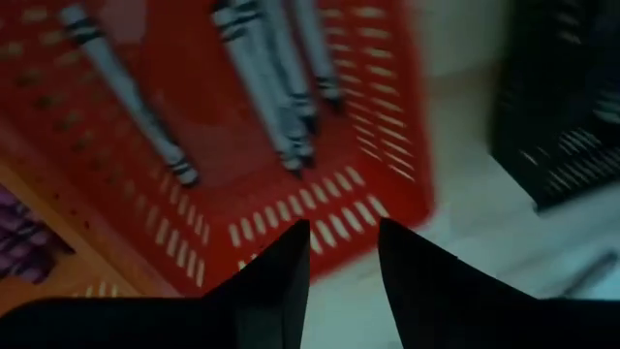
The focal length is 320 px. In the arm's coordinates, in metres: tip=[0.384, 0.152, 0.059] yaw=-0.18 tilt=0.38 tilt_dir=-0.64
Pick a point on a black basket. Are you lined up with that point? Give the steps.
Black basket: pixel (556, 124)
Where the gripper would land: (293, 155)
Offset right in the image ≈ 0.121 m
Offset up in the image ≈ 0.016 m
Image right, in the arm's axes = (cos(yaw), sin(yaw)) = (cos(-0.18), sin(-0.18)) = (0.984, -0.179)
Image up, in the arm's axes = (-sin(yaw), cos(yaw)) = (0.179, 0.984)
Move = offset right · image right + offset up · image up = 0.121 · (0.984, -0.179) + 0.016 · (0.179, 0.984) = (0.122, -0.006) m
Goal = tip + move = (0.384, 0.152) + (0.122, -0.006) = (0.506, 0.146) m
Distance to move = √(0.122² + (-0.006)²) = 0.122 m
Lined up (within 0.02 m)? 0.122 ≥ 0.02, so no
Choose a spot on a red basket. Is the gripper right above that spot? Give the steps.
Red basket: pixel (197, 229)
Where the gripper would land: (293, 155)
Offset right in the image ≈ -0.051 m
Offset up in the image ≈ -0.027 m
Image right, in the arm's axes = (cos(yaw), sin(yaw)) = (cos(-0.18), sin(-0.18)) = (0.984, -0.179)
Image up, in the arm's axes = (-sin(yaw), cos(yaw)) = (0.179, 0.984)
Move = offset right · image right + offset up · image up = -0.051 · (0.984, -0.179) + (-0.027) · (0.179, 0.984) = (-0.055, -0.017) m
Goal = tip + move = (0.384, 0.152) + (-0.055, -0.017) = (0.329, 0.135) m
Distance to move = √((-0.055)² + (-0.017)²) = 0.058 m
Lined up (within 0.02 m)? 0.058 ≥ 0.02, so no
